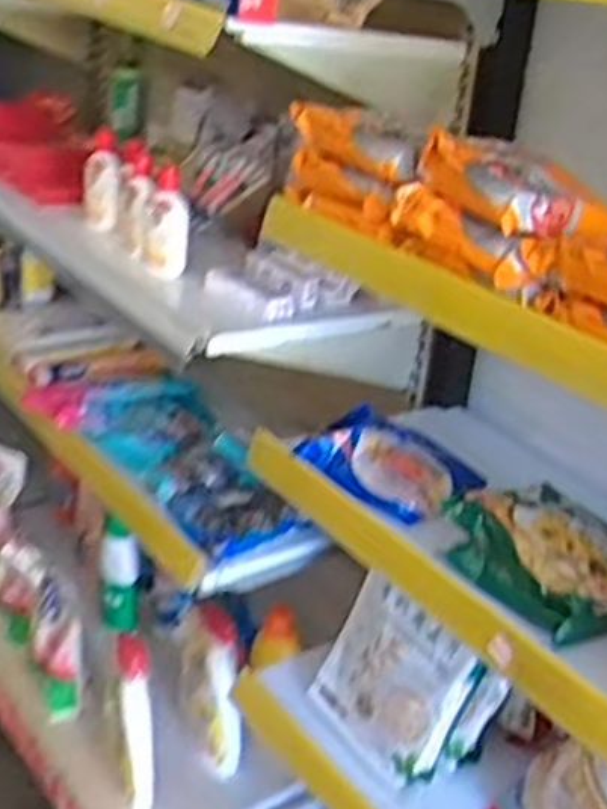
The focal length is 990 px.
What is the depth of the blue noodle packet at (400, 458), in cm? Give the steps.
Edge pixels: (292, 445), (484, 485)
Actual size ≈ 20.6 cm
Size in the image = √((484 − 292)² + (485 − 445)²) = 196 px
Depth = focal length × actual size ÷ size in the image = 990 × 20.6 ÷ 196 = 104.1 cm
